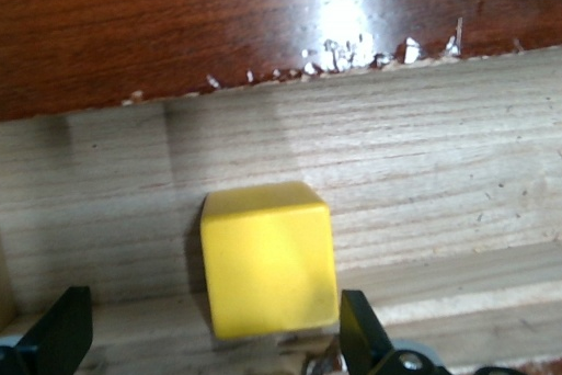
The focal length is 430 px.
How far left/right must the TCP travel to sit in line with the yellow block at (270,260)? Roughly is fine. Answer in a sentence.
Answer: Lining my fingers up with the yellow block at (270,260) takes a sideways move of 19 mm right.
